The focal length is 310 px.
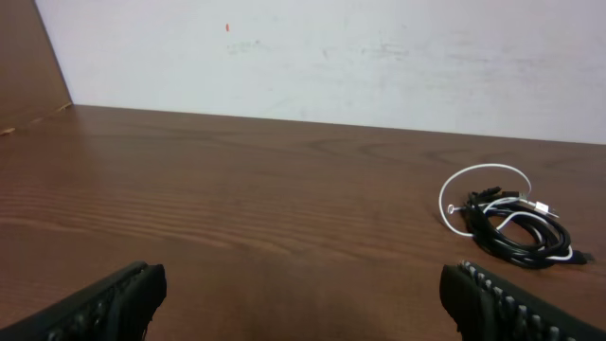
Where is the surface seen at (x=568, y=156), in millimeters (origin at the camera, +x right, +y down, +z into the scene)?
(464, -26, 536)

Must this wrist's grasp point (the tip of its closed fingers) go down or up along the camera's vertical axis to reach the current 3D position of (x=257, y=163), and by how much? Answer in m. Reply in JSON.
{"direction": "up", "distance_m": 0.046}

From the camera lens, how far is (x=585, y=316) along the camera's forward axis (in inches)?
10.67

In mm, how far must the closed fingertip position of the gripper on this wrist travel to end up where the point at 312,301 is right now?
196

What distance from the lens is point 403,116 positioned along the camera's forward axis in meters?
0.594

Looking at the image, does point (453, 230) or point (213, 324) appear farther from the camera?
point (453, 230)

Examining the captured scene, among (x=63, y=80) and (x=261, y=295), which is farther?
(x=63, y=80)

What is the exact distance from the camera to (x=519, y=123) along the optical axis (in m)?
0.578

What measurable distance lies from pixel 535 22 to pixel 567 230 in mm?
341

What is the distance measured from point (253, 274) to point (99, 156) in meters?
0.347

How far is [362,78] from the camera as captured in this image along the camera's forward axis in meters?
0.567

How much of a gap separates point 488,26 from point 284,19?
340 mm

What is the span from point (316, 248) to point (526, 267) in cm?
21.7

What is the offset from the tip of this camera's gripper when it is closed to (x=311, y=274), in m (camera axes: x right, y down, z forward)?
(0.007, 0.067, 0.204)

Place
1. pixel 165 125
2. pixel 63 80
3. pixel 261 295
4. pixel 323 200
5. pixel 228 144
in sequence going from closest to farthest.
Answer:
pixel 261 295, pixel 323 200, pixel 228 144, pixel 165 125, pixel 63 80

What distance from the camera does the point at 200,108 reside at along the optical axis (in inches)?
24.99

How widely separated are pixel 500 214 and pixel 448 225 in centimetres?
7.0

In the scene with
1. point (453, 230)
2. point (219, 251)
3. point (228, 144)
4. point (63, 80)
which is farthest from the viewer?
point (63, 80)

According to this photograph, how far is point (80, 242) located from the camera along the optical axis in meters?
0.322

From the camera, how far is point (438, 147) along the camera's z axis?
1.788 feet

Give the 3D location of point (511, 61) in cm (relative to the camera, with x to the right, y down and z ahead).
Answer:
(35.6, -19.0, 52.5)

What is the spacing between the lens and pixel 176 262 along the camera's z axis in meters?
0.305

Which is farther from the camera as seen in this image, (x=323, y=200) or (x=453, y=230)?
(x=323, y=200)

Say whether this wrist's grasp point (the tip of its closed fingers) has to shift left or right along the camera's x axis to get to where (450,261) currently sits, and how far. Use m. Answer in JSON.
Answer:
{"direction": "right", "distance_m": 0.152}

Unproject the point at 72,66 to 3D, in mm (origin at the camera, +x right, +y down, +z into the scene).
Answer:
(-475, -213, 621)

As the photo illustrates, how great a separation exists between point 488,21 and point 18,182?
2.416ft

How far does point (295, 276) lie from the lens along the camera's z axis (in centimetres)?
29.7
